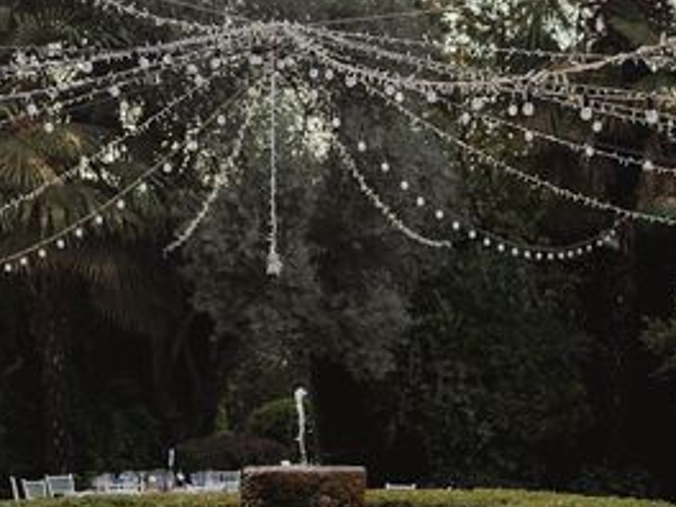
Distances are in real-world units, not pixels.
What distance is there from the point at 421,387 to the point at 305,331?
2370 millimetres

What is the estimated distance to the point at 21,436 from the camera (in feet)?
61.1

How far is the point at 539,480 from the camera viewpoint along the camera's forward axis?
18.9 meters

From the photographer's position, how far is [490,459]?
61.5 feet

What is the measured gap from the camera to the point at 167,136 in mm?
17656

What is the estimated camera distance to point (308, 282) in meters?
16.5

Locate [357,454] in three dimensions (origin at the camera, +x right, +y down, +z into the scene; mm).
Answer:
(218, 2281, 19468)

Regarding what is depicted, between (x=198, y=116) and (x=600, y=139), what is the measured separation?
156 inches

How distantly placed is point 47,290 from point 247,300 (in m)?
2.23

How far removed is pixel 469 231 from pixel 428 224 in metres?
0.46

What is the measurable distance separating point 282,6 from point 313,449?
565cm

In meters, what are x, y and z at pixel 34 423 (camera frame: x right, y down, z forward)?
(-3.31, 1.85, 18.67)

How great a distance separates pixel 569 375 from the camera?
62.0 feet

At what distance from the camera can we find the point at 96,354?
19018 millimetres

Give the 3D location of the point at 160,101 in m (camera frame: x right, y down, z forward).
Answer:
(-1.80, -1.54, 17.53)

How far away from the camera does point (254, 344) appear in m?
16.4

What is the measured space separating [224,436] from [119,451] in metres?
1.22

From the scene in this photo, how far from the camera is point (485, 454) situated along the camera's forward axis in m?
18.8
